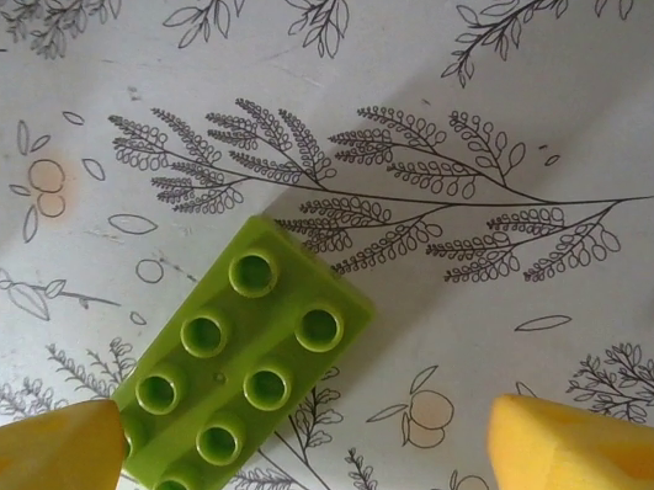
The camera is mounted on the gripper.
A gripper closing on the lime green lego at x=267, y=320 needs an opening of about 31mm.
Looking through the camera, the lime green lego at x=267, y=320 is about 95mm away.
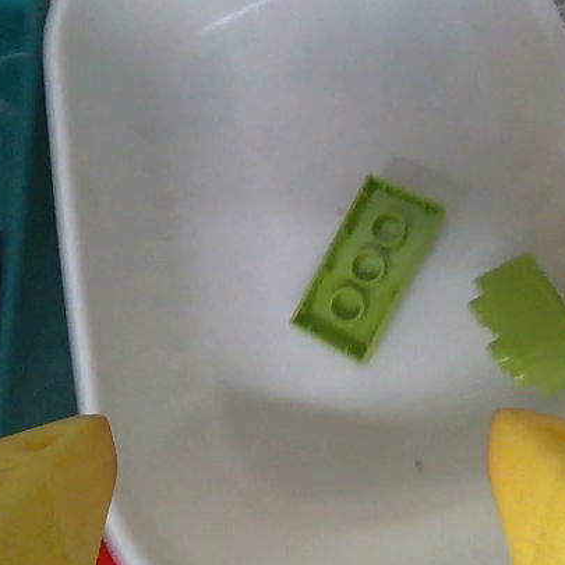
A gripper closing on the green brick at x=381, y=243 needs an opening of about 31mm.
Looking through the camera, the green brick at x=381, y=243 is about 199mm away.
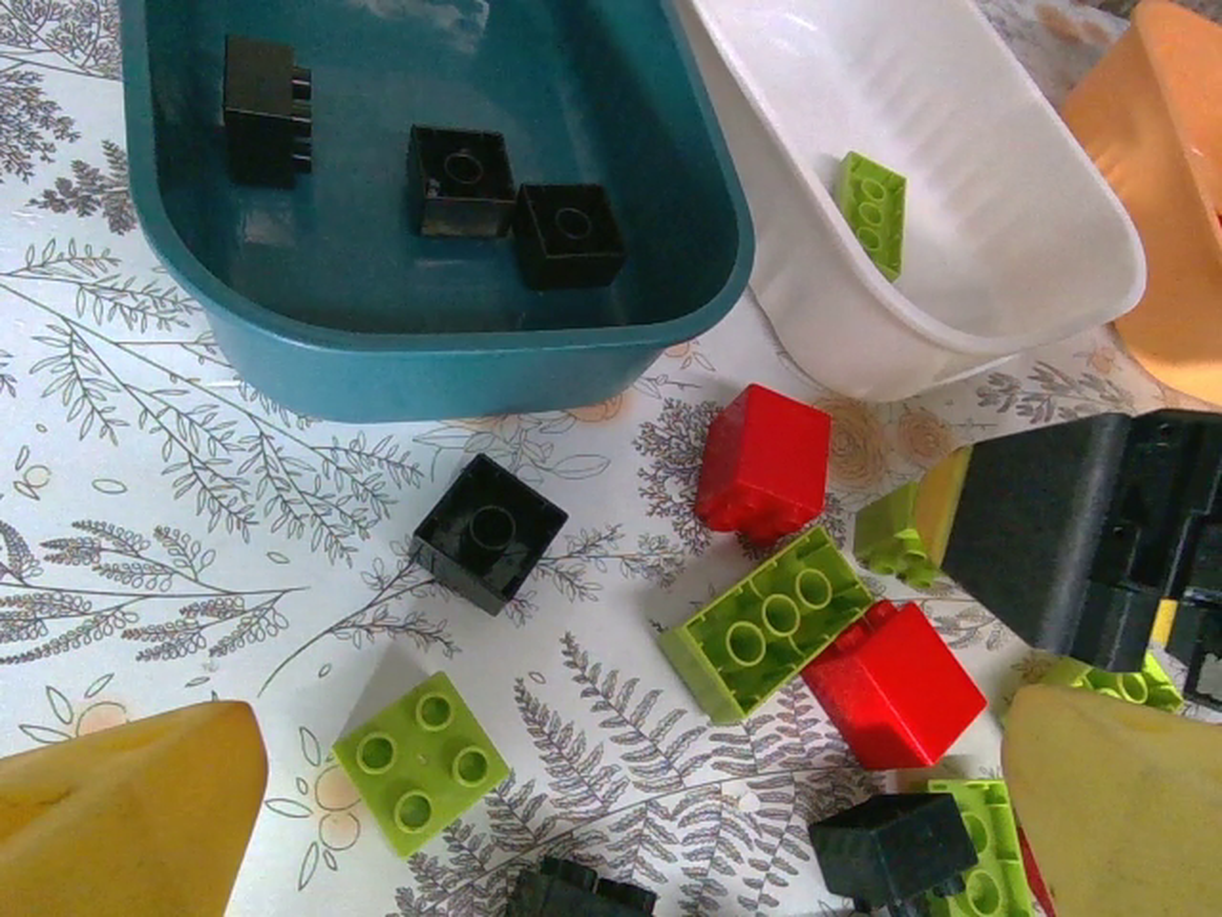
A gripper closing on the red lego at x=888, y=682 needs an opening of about 42mm.
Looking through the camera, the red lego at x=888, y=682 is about 219mm away.
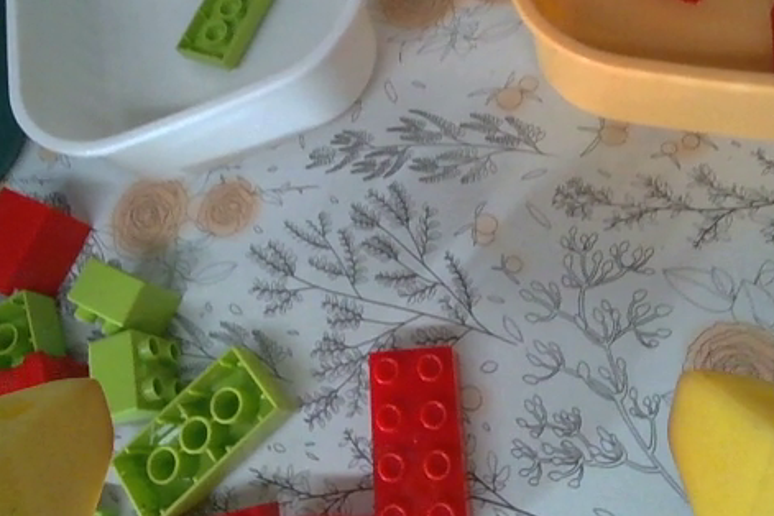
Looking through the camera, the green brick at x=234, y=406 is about 251mm away.
